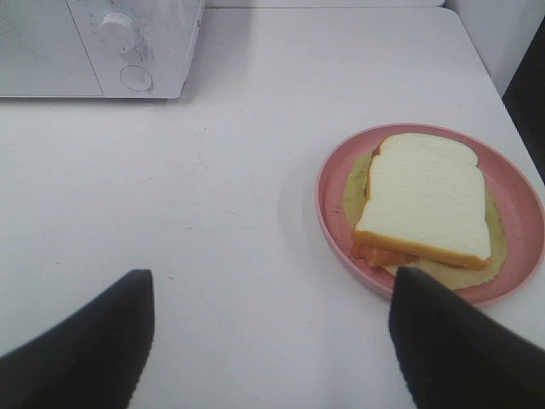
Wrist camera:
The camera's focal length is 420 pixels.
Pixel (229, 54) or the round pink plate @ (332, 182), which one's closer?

the round pink plate @ (332, 182)

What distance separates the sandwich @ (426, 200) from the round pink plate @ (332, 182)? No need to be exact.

10 centimeters

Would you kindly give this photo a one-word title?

Sandwich

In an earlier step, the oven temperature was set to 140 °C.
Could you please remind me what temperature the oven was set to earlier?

140 °C

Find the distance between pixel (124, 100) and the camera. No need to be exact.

54 centimeters

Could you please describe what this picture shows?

A slice of white bread sits on top of other food on a round pink plate, on a white surface with a grey appliance-like object with round knobs behind it and two dark gripper fingers in the foreground.

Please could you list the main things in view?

Bread, pink plate, grey object with knobs, gripper fingers

